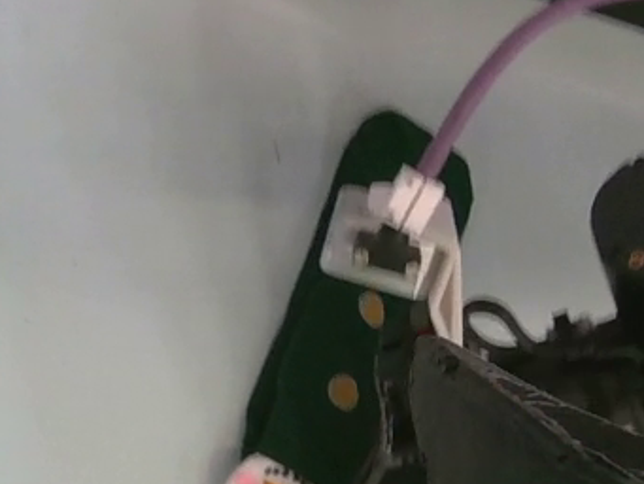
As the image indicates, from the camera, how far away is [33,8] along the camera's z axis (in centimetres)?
38.2

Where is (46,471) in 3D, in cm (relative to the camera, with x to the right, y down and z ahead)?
(-11.9, 9.9, 33.3)

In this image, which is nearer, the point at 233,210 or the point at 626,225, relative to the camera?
the point at 626,225

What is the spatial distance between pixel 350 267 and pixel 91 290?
0.133 m

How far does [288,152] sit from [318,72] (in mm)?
54

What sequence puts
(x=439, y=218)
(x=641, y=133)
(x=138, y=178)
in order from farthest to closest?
(x=641, y=133) → (x=138, y=178) → (x=439, y=218)

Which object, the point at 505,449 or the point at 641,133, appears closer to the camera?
the point at 505,449

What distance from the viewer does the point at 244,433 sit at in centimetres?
38.3

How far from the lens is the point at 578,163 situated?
0.547 meters

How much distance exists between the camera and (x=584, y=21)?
58.4 cm

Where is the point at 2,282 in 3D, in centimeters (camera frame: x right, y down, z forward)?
(-14.2, 1.8, 34.2)

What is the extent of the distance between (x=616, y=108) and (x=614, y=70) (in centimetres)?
2.8

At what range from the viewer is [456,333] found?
31.2 centimetres

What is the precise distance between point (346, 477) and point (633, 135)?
12.92 inches

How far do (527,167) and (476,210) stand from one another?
5.3cm

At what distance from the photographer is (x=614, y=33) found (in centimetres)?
59.7

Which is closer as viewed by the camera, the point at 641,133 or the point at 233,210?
the point at 233,210

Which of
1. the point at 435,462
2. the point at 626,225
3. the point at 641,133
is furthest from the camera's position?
the point at 641,133

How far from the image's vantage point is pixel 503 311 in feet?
1.508

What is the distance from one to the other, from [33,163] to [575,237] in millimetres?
332

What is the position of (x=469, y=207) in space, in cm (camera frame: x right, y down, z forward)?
(8.1, -2.0, 48.5)

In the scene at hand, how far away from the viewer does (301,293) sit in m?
0.409

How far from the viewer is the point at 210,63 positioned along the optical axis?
42.6 centimetres
